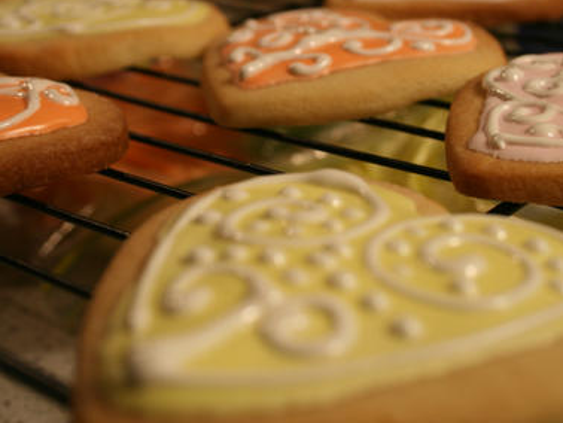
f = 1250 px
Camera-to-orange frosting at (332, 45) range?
0.287 metres
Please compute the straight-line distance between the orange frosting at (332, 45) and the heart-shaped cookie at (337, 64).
0.008 metres
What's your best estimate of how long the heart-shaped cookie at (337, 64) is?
0.068 metres
